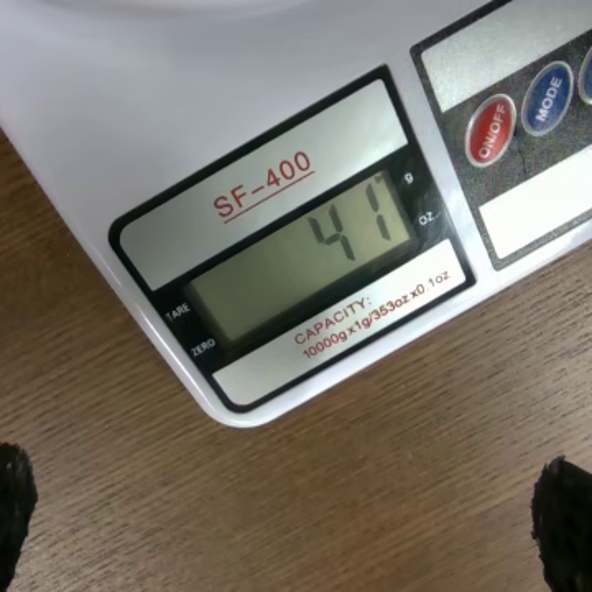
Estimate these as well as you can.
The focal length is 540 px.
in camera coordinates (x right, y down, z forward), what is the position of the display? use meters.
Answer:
0.013, -0.015, 0.121
